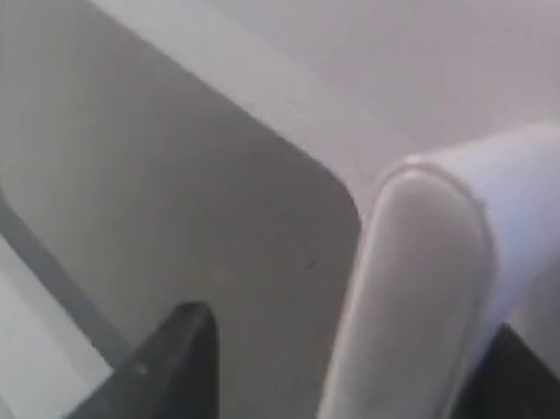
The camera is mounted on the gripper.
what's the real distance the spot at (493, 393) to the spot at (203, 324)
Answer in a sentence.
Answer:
My estimate is 39 mm.
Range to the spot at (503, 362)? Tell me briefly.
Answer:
About 99 mm.
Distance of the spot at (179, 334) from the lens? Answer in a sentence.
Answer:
The camera is 107 mm from the spot at (179, 334).
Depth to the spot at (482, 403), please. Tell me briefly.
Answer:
Depth: 101 mm.
